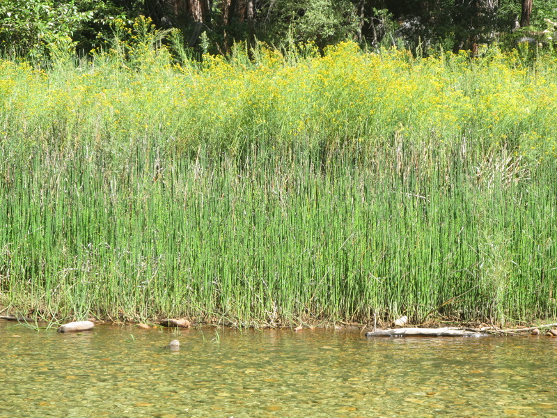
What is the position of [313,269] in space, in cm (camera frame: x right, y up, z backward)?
(25, -43, -970)

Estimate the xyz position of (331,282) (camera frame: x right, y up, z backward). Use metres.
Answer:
(0.38, -0.52, -9.58)

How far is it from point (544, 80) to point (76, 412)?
1354 centimetres

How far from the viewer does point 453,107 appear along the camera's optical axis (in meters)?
15.5

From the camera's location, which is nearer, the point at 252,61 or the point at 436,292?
the point at 436,292

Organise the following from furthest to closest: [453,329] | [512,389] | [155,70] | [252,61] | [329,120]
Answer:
[252,61], [155,70], [329,120], [453,329], [512,389]

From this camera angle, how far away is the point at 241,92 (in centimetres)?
1520

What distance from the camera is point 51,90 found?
1719 centimetres

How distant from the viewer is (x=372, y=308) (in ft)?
31.4

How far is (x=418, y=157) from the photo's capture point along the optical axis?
11.5m

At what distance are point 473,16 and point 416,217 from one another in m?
21.2

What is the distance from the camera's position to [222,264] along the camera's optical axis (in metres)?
9.80

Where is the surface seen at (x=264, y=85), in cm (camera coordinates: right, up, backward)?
(-15, 134, -1477)

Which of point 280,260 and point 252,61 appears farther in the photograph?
point 252,61

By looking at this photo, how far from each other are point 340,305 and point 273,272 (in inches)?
21.4

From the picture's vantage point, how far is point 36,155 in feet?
35.9

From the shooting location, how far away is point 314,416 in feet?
18.9

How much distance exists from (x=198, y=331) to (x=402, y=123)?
6262 millimetres

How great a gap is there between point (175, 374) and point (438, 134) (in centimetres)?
667

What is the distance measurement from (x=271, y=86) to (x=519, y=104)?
2.87 m

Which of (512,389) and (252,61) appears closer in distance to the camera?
(512,389)

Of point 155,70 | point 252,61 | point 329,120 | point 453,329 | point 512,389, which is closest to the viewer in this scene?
point 512,389

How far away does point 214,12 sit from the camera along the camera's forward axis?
124 feet
